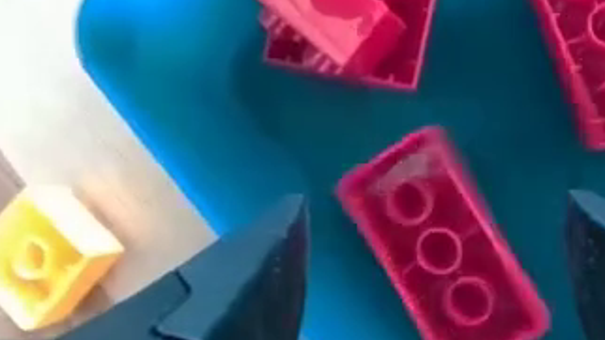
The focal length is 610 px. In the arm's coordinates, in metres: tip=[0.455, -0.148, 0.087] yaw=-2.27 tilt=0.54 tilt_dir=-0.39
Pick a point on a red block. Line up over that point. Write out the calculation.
Red block: at (412, 201)
Where the gripper would land: (461, 213)
Offset right in the image ≈ -0.015 m
Offset up in the image ≈ 0.003 m
Image right, in the arm's axes = (cos(yaw), sin(yaw)) = (cos(-2.27), sin(-2.27)) = (-0.644, -0.765)
Image up, in the arm's axes = (-sin(yaw), cos(yaw)) = (0.765, -0.644)
Move = offset right · image right + offset up · image up = -0.015 · (-0.644, -0.765) + 0.003 · (0.765, -0.644) = (0.012, 0.010) m
New position = tip + move = (0.455, -0.148) + (0.012, 0.010) = (0.467, -0.138) m
Length of the move = √(0.012² + 0.010²) = 0.016 m
Lined up before the move (within 0.02 m)? 0.016 < 0.02, so yes
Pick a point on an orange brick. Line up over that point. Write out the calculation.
Orange brick: at (44, 252)
Where the gripper would land: (461, 213)
Offset right in the image ≈ -0.132 m
Offset up in the image ≈ -0.013 m
Image right, in the arm's axes = (cos(yaw), sin(yaw)) = (cos(-2.27), sin(-2.27)) = (-0.644, -0.765)
Image up, in the arm's axes = (-sin(yaw), cos(yaw)) = (0.765, -0.644)
Move = offset right · image right + offset up · image up = -0.132 · (-0.644, -0.765) + (-0.013) · (0.765, -0.644) = (0.075, 0.109) m
New position = tip + move = (0.455, -0.148) + (0.075, 0.109) = (0.530, -0.039) m
Length of the move = √(0.075² + 0.109²) = 0.132 m
Lined up before the move (within 0.02 m)? 0.132 ≥ 0.02, so no
